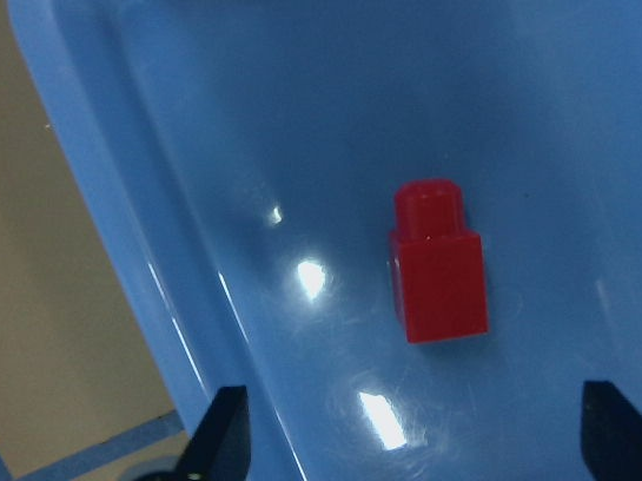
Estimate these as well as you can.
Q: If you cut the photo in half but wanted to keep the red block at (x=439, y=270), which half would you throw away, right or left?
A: left
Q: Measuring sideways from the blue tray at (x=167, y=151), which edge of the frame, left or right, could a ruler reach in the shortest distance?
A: left
